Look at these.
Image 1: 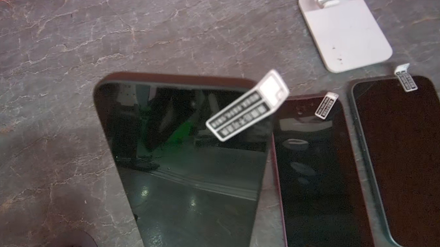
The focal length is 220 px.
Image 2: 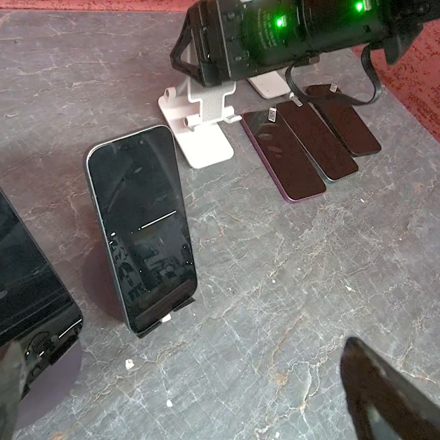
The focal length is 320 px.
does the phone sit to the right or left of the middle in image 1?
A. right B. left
A.
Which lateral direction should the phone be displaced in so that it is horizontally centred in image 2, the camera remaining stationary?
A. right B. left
A.
